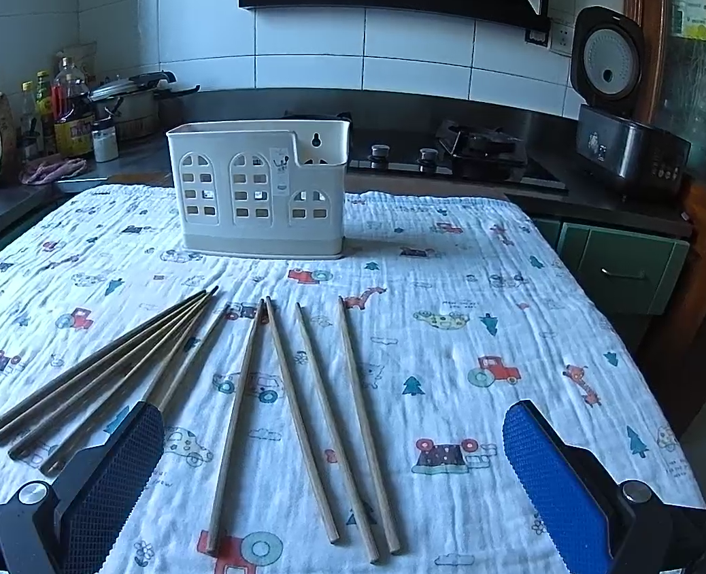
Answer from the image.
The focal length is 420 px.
Is the spot at pixel column 635, row 447 further away from the camera than the spot at pixel column 539, row 49? no
What's the length of the vector from the spot at pixel column 635, row 447 to the spot at pixel column 385, row 112? No need to be exact. That's roughly 114 cm.
Compare the depth of the spot at pixel column 571, row 468 and the spot at pixel column 385, row 112; which is closer to the camera? The spot at pixel column 571, row 468 sits closer.
170 cm — is the spot at pixel column 507, row 32 closer than that to the camera? yes
